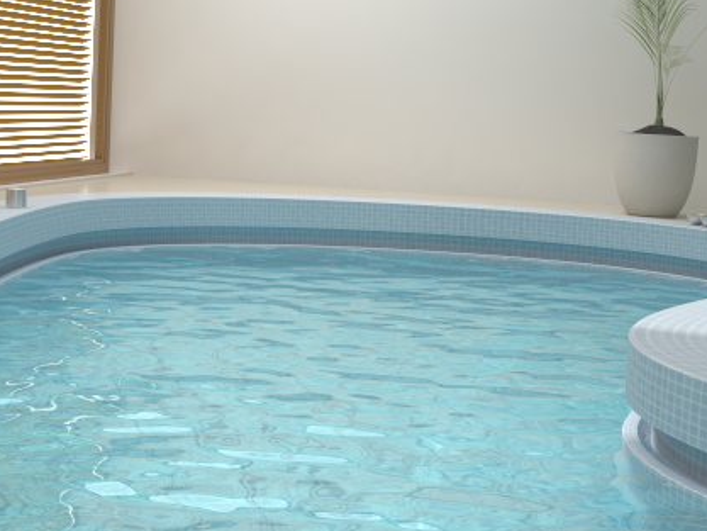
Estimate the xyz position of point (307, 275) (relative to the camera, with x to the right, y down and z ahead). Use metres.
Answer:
(-0.27, 0.06, 9.00)

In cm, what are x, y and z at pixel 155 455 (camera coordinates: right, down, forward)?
(-58, 56, 452)

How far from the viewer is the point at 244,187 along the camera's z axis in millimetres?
12662

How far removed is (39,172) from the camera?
39.9 ft

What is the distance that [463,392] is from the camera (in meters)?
5.66

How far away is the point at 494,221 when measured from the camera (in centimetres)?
1055

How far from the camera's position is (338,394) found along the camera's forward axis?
18.1ft

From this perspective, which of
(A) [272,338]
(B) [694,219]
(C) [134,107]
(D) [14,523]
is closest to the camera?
(D) [14,523]

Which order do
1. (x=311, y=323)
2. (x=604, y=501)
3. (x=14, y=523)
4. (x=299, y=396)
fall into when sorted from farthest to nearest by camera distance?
(x=311, y=323), (x=299, y=396), (x=604, y=501), (x=14, y=523)

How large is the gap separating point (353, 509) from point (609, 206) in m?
8.95

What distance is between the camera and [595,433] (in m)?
5.05

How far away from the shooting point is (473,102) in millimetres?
12890

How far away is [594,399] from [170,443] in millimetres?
1751

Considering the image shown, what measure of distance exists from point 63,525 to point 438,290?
4951mm

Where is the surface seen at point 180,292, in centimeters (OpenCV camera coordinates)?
(-91, 14, 802)

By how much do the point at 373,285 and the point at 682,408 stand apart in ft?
14.3

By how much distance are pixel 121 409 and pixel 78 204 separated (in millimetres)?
4536

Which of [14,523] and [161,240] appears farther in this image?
[161,240]

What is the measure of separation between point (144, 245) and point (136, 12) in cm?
392

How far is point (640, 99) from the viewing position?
12.6m

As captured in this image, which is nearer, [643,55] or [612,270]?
[612,270]

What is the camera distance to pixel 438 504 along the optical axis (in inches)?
162

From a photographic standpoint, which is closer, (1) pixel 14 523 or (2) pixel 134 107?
(1) pixel 14 523
